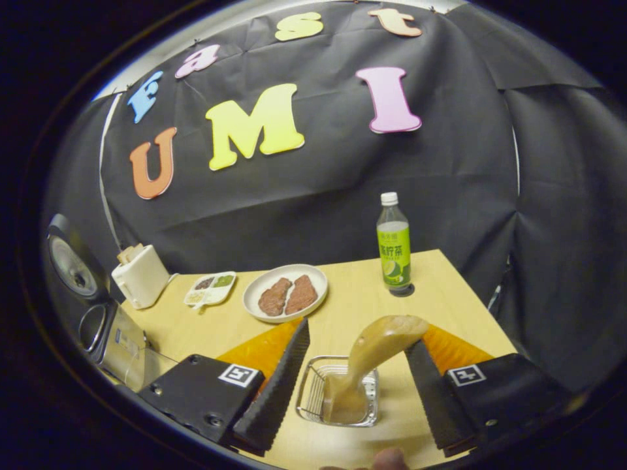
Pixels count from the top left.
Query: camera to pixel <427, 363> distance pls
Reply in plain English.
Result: Maybe 7.2 cm.
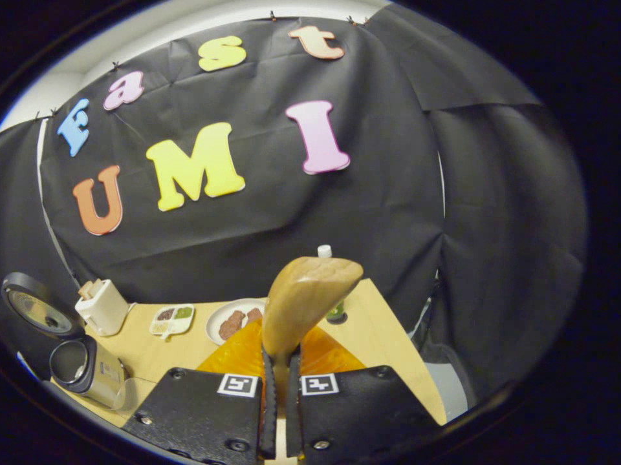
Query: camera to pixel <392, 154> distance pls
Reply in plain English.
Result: Maybe 67.0 cm.
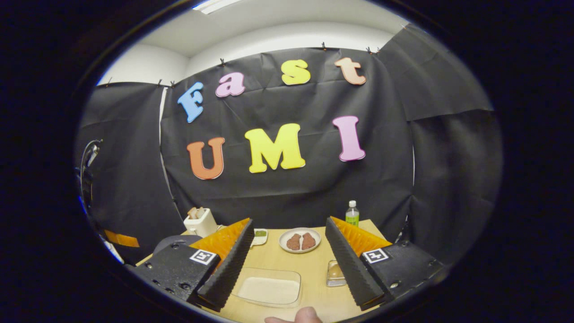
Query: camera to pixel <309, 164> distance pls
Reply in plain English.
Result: Maybe 84.9 cm.
